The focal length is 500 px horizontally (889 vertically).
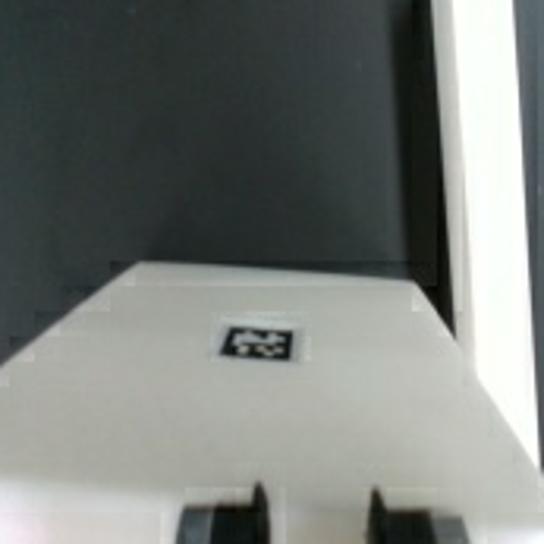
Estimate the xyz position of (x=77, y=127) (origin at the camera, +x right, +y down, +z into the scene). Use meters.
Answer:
(-0.083, -0.035, 0.217)

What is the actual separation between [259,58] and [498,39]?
9.2cm

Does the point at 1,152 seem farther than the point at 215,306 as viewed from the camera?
Yes

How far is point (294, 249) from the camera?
214 mm

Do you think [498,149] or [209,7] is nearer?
[498,149]

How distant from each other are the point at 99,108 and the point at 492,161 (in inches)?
6.23

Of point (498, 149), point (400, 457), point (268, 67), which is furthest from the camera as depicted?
point (268, 67)

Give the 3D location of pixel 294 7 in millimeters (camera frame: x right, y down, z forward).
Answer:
(9, -61, 205)

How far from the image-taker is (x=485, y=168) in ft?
0.57

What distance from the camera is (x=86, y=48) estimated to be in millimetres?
214

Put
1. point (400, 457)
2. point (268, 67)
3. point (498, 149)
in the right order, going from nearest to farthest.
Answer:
point (400, 457) → point (498, 149) → point (268, 67)

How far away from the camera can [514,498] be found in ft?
0.31

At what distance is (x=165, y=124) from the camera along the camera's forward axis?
0.701ft

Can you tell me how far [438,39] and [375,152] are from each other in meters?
0.04

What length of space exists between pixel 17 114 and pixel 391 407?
0.585 ft

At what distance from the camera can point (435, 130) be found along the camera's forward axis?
0.21 metres

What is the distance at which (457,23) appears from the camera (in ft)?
0.56

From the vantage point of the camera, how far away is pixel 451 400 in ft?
0.41

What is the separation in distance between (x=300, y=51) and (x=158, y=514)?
0.14m

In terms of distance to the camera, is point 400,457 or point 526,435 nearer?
point 400,457

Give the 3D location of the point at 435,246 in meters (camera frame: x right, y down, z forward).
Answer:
(0.069, -0.006, 0.209)

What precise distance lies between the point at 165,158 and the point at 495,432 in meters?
0.15

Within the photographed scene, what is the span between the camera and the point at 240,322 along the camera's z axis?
0.17m
